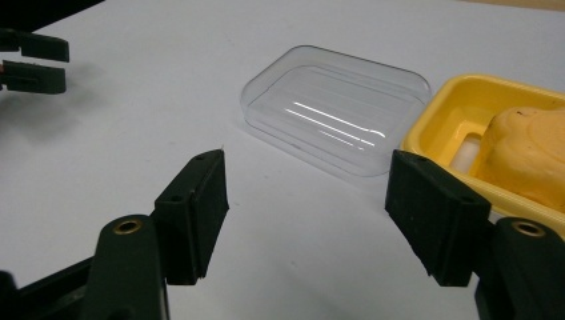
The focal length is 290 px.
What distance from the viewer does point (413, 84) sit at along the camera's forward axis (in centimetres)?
24.0

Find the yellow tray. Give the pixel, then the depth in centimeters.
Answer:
(432, 127), 17.0 centimeters

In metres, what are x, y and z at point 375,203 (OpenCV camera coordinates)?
(0.056, 0.026, 0.175)

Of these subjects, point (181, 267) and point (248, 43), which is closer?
point (181, 267)

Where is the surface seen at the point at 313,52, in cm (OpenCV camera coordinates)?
(3.2, -10.8, 29.2)

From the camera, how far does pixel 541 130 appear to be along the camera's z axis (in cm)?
13.6

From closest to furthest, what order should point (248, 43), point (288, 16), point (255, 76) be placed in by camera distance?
point (255, 76), point (248, 43), point (288, 16)

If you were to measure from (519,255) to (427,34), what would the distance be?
29.0 cm

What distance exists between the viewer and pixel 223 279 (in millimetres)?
158

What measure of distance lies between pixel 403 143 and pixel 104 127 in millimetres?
251

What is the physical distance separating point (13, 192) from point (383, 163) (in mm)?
278

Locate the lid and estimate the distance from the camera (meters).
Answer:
(336, 119), 0.226 meters

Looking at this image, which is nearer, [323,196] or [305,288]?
[305,288]

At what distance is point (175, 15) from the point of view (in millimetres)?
410

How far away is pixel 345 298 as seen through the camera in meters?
0.143

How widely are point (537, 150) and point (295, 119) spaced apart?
5.89 inches

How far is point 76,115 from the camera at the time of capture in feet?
0.923

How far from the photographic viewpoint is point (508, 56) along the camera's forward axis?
248mm

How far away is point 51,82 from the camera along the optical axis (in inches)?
10.10
